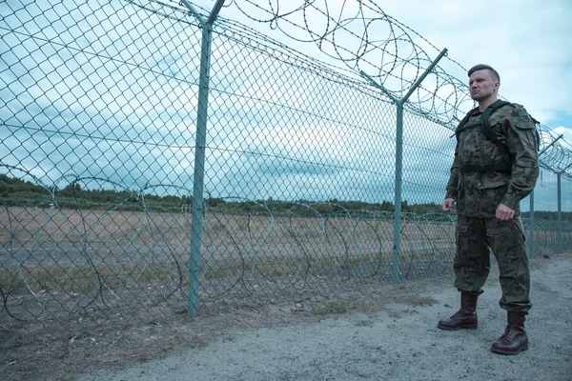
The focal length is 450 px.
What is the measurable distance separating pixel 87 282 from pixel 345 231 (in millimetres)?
3184

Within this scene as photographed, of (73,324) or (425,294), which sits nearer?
(73,324)

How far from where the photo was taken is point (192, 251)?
3.49 metres

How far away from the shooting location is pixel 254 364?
2.67 m

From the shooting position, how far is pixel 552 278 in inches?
271

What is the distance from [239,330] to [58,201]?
1.70m

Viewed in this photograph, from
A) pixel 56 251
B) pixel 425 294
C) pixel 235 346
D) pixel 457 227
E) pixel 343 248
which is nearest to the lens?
pixel 235 346

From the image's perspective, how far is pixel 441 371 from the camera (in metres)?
2.65

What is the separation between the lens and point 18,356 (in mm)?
2590

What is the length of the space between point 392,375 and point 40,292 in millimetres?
3675

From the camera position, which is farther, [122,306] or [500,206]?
[122,306]

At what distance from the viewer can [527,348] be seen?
312 cm

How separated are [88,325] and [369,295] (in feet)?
9.02

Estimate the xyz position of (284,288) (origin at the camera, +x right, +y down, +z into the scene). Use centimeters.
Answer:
(-2, 109, 502)

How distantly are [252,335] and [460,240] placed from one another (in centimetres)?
174

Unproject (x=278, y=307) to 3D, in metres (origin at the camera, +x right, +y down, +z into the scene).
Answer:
(-0.06, 1.06, 4.08)

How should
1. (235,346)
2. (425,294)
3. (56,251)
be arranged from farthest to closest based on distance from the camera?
(56,251), (425,294), (235,346)

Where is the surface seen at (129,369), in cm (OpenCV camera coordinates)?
(-88, 100, 252)

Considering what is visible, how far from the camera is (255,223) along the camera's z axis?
4.78 m

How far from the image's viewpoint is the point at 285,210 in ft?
14.3

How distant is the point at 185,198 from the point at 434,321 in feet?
7.64

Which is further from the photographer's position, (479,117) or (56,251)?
(56,251)

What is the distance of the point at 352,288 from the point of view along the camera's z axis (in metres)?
5.01
